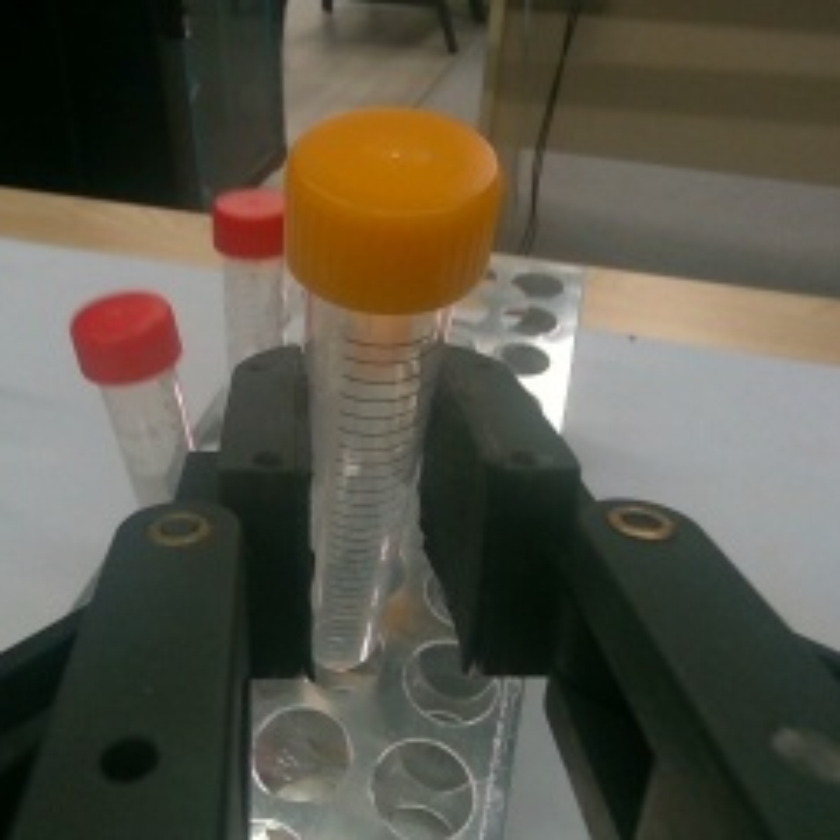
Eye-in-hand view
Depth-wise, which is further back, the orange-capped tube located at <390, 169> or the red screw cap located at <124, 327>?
The red screw cap
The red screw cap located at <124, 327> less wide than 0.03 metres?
Yes
